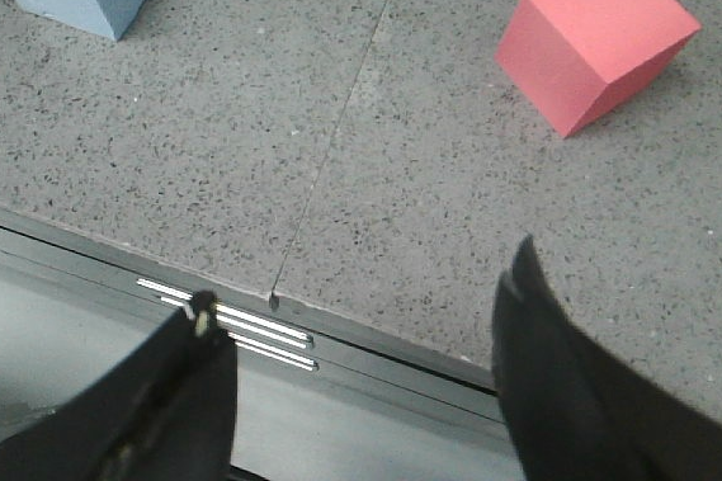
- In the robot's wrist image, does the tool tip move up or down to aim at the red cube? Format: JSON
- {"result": "up"}
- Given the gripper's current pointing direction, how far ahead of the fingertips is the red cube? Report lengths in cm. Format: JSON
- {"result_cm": 20.1}
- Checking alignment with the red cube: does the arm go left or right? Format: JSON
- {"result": "right"}
